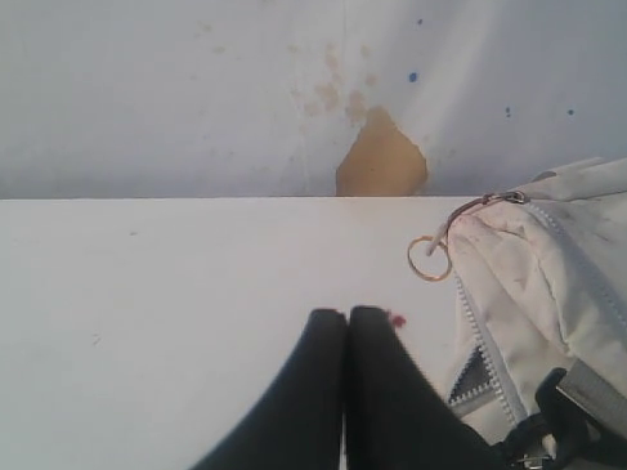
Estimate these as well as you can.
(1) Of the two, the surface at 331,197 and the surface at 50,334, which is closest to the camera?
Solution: the surface at 50,334
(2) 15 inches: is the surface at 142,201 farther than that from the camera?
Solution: yes
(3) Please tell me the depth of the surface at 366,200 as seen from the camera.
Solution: 29.7 inches
